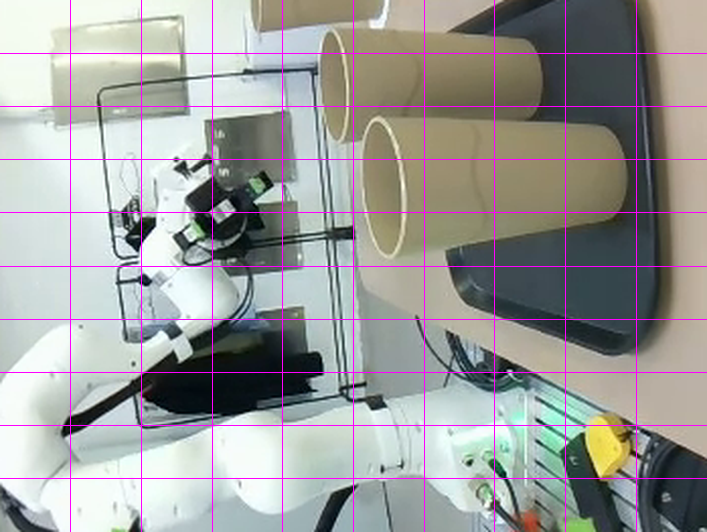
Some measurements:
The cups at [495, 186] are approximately 73 mm in width.
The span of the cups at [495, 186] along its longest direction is 175 mm.
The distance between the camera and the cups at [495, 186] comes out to 414 mm.
